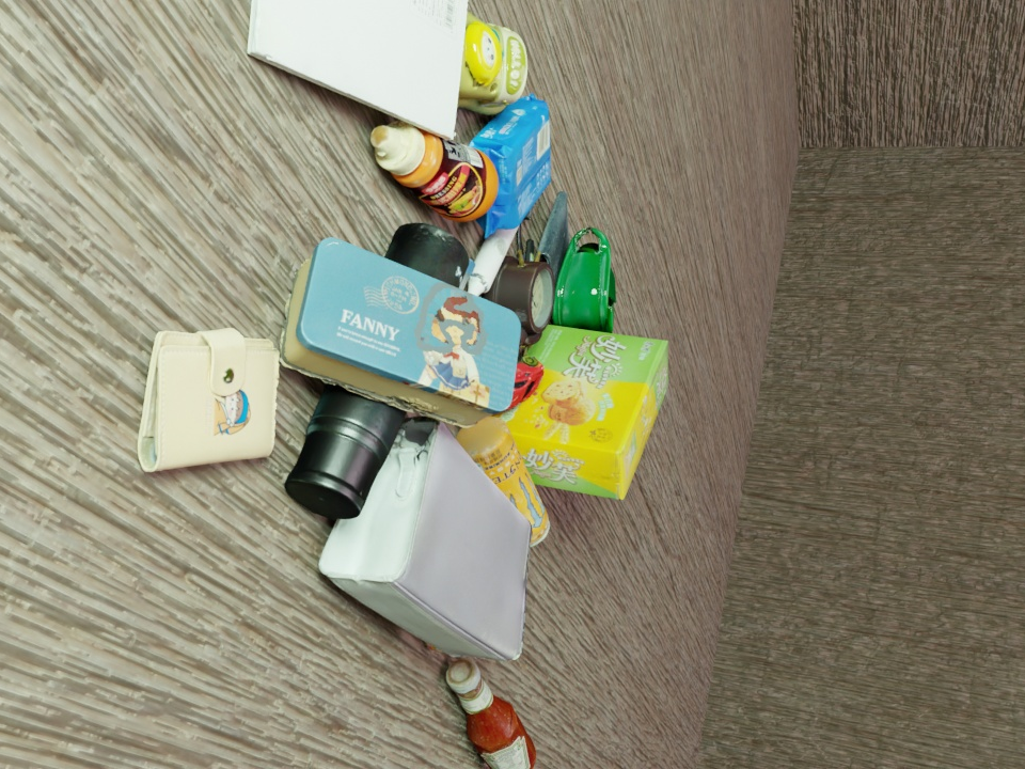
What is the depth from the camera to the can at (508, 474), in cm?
101.0
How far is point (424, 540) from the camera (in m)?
0.782
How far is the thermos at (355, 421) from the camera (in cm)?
77.6
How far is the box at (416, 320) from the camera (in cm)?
70.6
